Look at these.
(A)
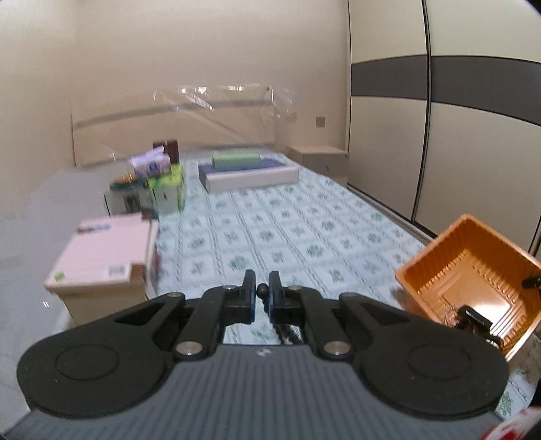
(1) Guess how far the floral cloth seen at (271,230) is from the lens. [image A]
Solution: 64.1 centimeters
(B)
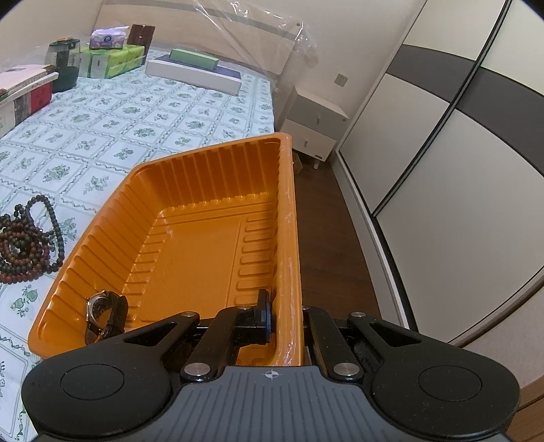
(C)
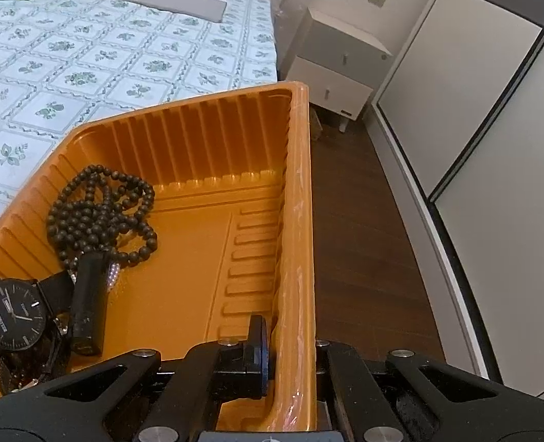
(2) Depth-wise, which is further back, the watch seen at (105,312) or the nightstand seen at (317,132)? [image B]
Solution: The nightstand
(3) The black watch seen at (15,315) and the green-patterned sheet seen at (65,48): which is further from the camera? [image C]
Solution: The green-patterned sheet
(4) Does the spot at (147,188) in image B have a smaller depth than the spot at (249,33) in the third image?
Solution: Yes
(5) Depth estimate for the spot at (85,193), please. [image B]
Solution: 28.0 centimeters
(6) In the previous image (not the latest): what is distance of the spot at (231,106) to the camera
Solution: 70.0 centimeters
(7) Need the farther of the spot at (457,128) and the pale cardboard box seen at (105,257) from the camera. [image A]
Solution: The spot at (457,128)
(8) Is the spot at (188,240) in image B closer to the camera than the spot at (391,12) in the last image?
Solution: Yes
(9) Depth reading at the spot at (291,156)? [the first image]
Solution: 191.0 centimeters
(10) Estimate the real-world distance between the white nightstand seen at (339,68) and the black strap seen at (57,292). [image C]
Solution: 164.2 centimeters
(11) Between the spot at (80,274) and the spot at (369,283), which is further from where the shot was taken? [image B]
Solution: The spot at (369,283)
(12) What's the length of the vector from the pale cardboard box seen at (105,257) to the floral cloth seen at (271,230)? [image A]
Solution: 40.6 centimeters
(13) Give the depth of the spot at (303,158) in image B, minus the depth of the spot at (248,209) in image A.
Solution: 106.9 centimeters
